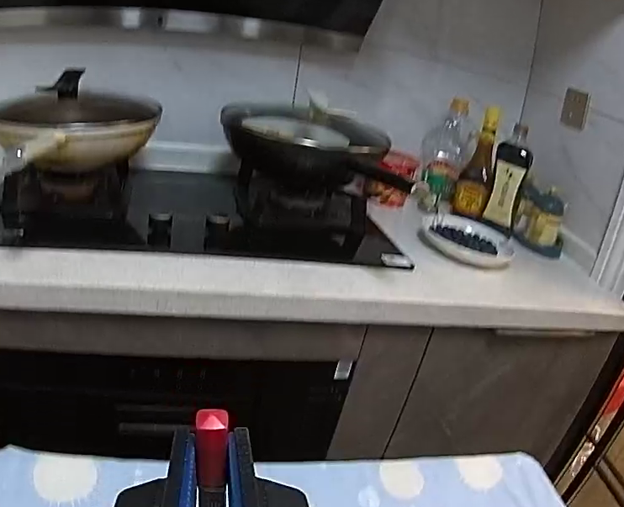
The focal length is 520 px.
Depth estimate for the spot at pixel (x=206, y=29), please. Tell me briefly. Roughly 103.2 centimeters from the viewpoint.
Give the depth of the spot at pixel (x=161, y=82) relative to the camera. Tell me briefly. 110.0 centimeters, roughly.
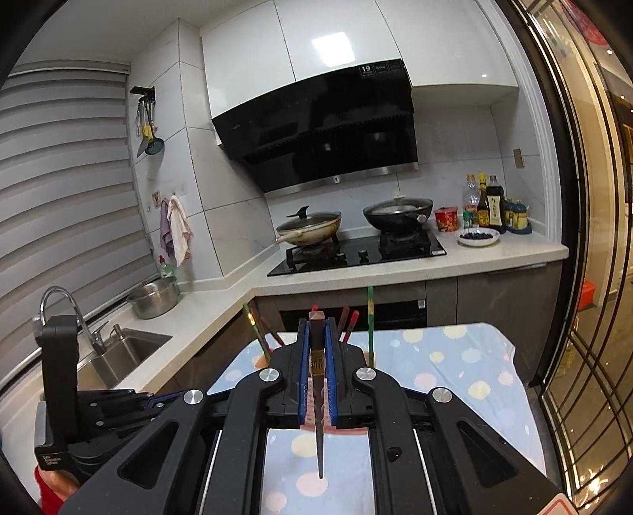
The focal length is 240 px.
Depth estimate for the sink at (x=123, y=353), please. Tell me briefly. Roughly 73.0 centimeters from the viewpoint.
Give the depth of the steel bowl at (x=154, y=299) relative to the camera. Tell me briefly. 86.5 centimeters, roughly.
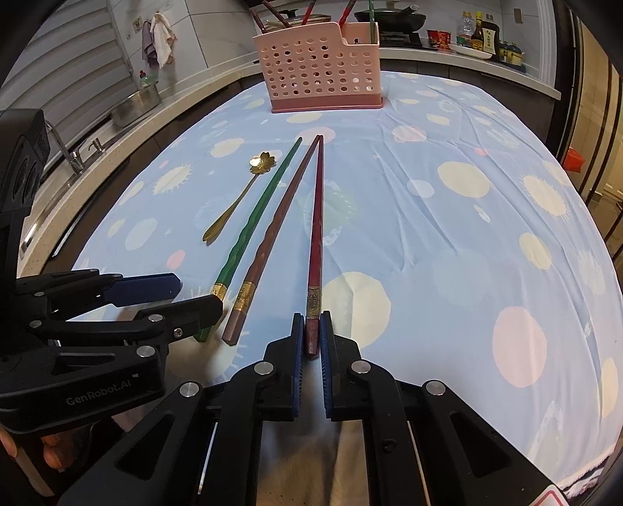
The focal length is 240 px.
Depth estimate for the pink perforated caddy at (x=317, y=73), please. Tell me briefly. Roughly 28.0 centimeters from the viewpoint.
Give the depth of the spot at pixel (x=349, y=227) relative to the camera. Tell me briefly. 16.5 centimeters, roughly.
